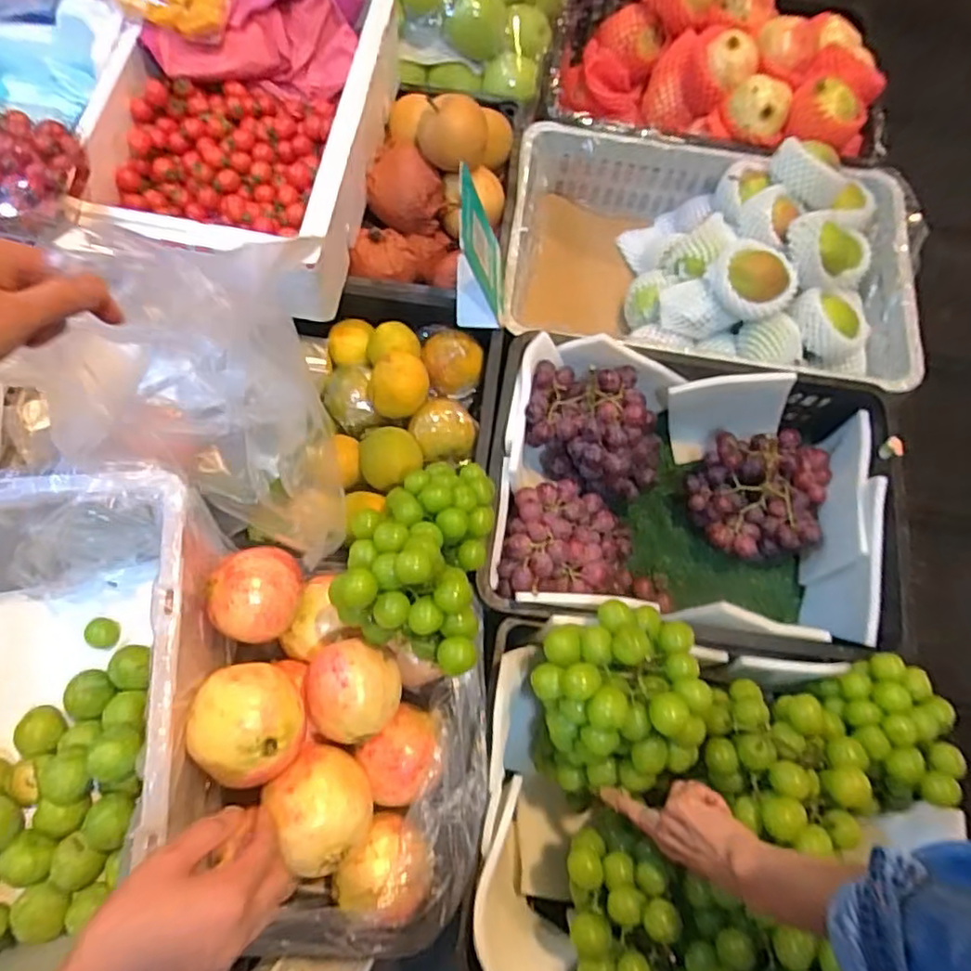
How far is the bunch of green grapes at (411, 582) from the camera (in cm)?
58.8
